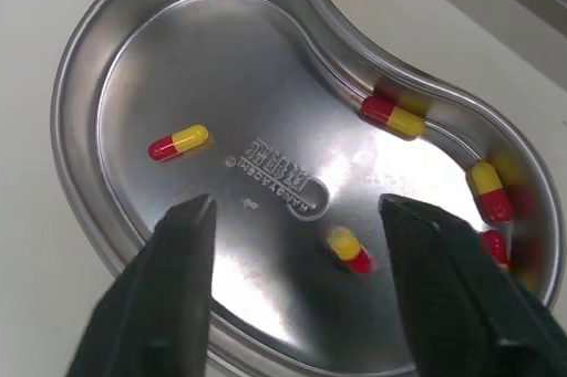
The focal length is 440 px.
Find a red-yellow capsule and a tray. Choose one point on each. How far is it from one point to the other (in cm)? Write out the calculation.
Red-yellow capsule: pixel (176, 144), depth ≈ 15.9 cm
Tray: pixel (218, 37), depth ≈ 16.7 cm
Offset in the image plane ≈ 4.4 cm
Depth offset = 16.7 - 15.9 = 0.8 cm
Straight-line distance = sqrt(offset in the image plane^2 + depth offset^2) = sqrt(4.4^2 + 0.8^2) = 4.5 cm
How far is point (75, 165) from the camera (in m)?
0.155
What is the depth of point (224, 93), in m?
0.164
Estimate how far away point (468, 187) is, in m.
0.145
